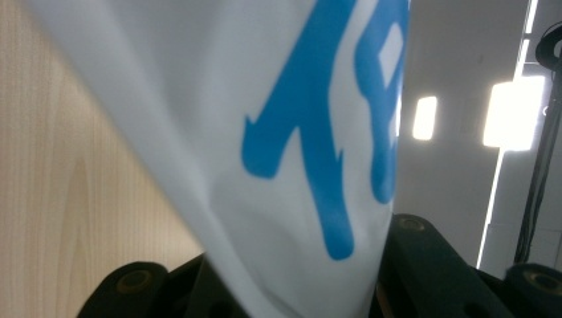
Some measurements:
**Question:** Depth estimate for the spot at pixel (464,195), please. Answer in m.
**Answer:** Roughly 1.542 m.

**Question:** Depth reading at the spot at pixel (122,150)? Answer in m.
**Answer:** Roughly 0.220 m.

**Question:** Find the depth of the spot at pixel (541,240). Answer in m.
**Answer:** Roughly 1.596 m.

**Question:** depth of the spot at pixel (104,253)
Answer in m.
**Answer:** Roughly 0.210 m.

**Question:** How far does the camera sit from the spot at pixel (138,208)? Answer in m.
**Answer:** Roughly 0.250 m.

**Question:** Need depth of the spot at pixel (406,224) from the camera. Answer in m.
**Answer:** Roughly 0.072 m.

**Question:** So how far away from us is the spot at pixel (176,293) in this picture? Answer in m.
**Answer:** Roughly 0.064 m.

